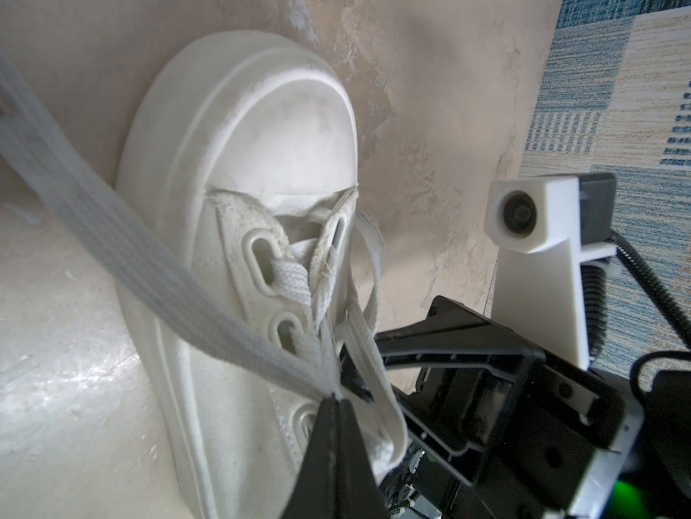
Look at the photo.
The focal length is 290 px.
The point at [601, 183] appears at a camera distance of 134 mm.
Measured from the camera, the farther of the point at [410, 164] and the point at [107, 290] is the point at [410, 164].
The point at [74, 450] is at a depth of 119 mm.
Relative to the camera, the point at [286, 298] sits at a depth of 107 mm.
